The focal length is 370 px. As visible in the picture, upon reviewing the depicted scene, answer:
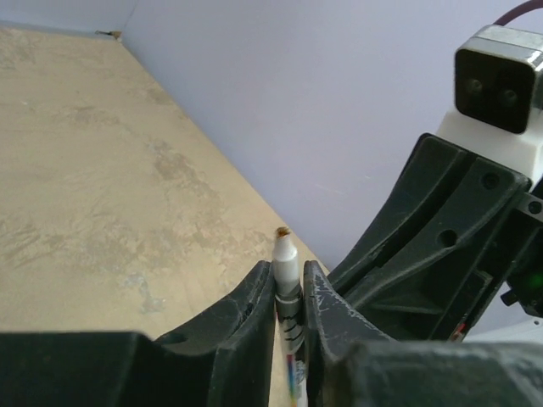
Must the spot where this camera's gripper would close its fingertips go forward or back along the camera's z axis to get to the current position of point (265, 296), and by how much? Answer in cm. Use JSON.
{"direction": "back", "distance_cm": 4.4}

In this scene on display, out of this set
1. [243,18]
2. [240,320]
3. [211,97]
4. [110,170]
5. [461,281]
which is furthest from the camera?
[211,97]

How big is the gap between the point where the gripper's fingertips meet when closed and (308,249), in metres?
0.60

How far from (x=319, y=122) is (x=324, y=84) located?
6.9 cm

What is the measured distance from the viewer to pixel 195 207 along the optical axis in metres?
0.59

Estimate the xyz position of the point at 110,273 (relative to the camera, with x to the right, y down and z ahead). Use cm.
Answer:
(-18.0, 7.9, 43.1)

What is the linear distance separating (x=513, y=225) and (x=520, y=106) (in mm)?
57

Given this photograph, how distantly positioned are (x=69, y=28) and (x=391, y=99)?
58.9 cm

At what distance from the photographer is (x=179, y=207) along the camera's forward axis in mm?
572

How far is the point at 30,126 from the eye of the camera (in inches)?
19.34

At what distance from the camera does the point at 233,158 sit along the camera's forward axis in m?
0.78

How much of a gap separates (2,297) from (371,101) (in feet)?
1.87

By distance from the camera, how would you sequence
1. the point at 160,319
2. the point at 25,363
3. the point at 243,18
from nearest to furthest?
the point at 25,363 < the point at 160,319 < the point at 243,18

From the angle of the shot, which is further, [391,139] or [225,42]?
[225,42]

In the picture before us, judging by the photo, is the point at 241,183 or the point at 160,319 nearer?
the point at 160,319

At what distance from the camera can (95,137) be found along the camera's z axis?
0.55 metres

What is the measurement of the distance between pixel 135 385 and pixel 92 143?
0.57 meters

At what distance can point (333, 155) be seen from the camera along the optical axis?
0.69 meters

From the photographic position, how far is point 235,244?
59.9 centimetres

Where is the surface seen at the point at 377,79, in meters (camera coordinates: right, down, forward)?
(0.183, -0.215, 0.617)

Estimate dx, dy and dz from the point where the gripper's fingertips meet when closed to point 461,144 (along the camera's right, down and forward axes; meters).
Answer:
(0.091, -0.056, 0.032)

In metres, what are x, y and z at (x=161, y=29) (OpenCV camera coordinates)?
(-0.219, -0.351, 0.761)

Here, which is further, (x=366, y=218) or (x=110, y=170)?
(x=366, y=218)

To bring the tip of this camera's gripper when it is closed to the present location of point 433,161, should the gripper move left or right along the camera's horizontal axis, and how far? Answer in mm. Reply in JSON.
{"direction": "right", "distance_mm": 72}

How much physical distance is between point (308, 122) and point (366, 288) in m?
0.57

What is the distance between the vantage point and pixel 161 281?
18.36 inches

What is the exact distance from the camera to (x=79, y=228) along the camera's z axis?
1.448ft
